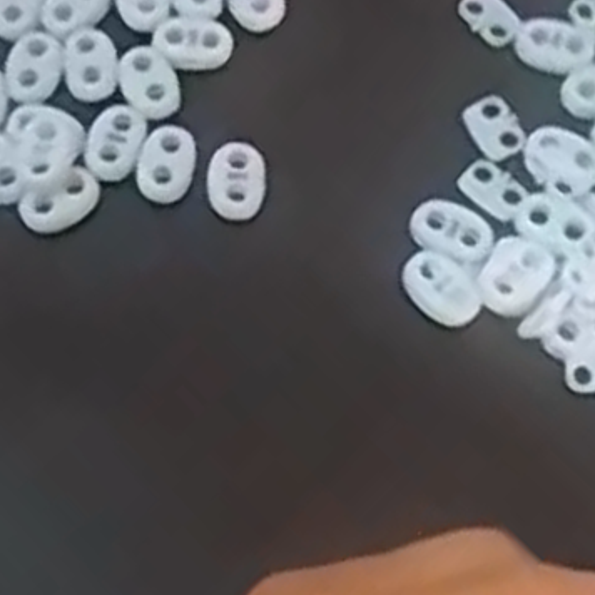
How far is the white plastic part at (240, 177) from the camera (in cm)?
35.1
